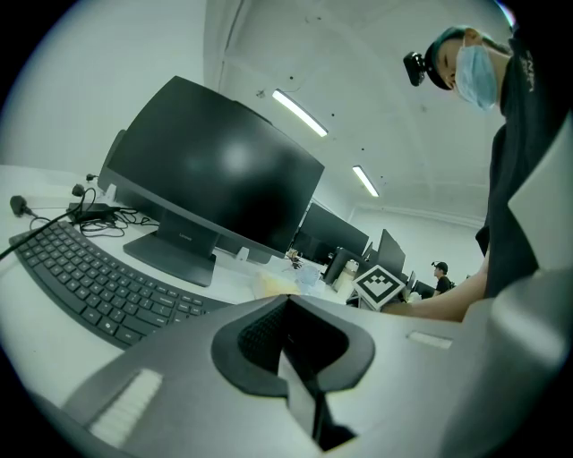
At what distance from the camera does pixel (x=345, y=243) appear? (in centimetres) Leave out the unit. 103.6
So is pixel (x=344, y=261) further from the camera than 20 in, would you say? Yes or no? Yes.
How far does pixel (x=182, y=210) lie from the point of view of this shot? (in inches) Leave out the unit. 10.2
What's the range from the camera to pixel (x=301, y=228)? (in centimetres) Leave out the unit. 93.0
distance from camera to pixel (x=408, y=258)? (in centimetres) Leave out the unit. 286.2
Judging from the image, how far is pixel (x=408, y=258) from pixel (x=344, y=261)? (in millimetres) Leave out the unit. 3641
